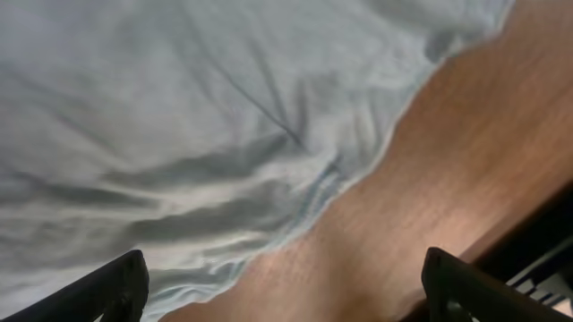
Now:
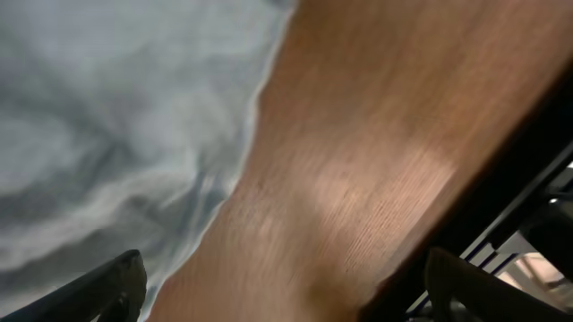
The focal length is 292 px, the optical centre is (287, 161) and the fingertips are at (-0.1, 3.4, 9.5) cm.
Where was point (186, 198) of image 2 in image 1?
[309, 188]
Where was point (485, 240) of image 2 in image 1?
[527, 275]
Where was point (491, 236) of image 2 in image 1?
[533, 274]
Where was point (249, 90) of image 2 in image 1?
[392, 115]
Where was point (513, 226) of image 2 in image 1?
[552, 269]
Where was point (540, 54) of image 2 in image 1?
out of view
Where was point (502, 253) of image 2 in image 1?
[540, 290]
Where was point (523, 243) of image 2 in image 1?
[561, 286]
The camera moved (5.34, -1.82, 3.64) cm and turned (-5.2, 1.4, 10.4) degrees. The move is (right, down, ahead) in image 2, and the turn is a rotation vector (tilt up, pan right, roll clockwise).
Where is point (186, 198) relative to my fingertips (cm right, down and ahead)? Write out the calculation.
Same point in image 1: (309, 188)
Lens distortion: small
With the camera's turn undone = (309, 188) rotated by (5.2, -1.4, -10.4) degrees = (304, 158)
Parallax in x = 304 − 186 = 118 px
Pixels from centre = 304 − 287 = 17 px
Depth = (focal length × move right − pixels from centre × move ahead) / parallax = (292 × 5.34 − 17 × 3.64) / 118 = (1559.28 − 61.88) / 118 = 1497.4 / 118 = 12.7 cm
Right of the camera = (x − centre x) × depth / focal length = (186 − 287) × 12.7 / 292 = -4.4 cm
Down from the camera = (y − centre y) × depth / focal length = (198 − 161) × 12.7 / 292 = 1.6 cm
Offset = (right, down, depth) − fingertips = (-4.4, 1.6, 12.7) − (-0.1, 3.4, 9.5) = (-4.3, -1.8, 3.2) cm
Between the fingers? no
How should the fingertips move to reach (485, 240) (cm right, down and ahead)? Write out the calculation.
Same point in image 1: (527, 275)
Lens distortion: small
With the camera's turn undone = (527, 275) rotated by (5.2, -1.4, -10.4) degrees = (523, 202)
Parallax in x = 523 − 485 = 38 px
Pixels from centre = 523 − 287 = 236 px
Depth = (focal length × move right − pixels from centre × move ahead) / parallax = (292 × 5.34 − 236 × 3.64) / 38 = (1559.28 − 859.04) / 38 = 700.24 / 38 = 18.4 cm
Right of the camera ≈ 12.7 cm
Down from the camera ≈ 5.0 cm
Offset = (right, down, depth) − fingertips = (12.7, 5.0, 18.4) − (-0.1, 3.4, 9.5) = (12.8, 1.6, 8.9) cm
Between the fingers? no
